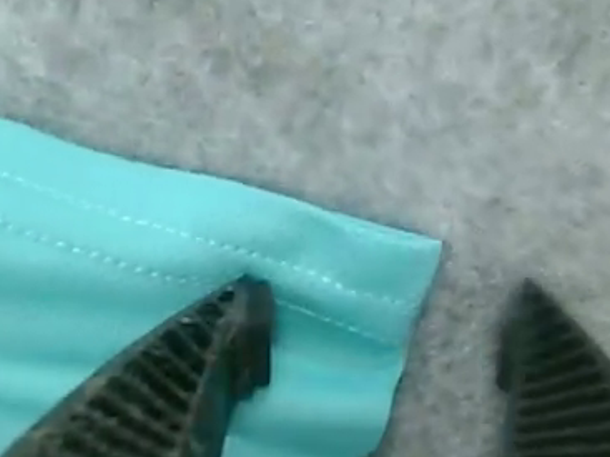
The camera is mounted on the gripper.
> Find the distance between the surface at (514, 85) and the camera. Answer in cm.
About 11.4 centimetres.
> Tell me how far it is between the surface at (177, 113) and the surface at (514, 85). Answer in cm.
That's roughly 5.2 centimetres.
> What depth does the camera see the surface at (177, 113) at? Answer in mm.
Approximately 117 millimetres.
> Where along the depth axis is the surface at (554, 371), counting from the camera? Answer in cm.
It's 10.4 centimetres away.
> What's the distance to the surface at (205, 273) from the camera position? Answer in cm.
Roughly 11.9 centimetres from the viewpoint.
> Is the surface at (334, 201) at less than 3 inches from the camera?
no
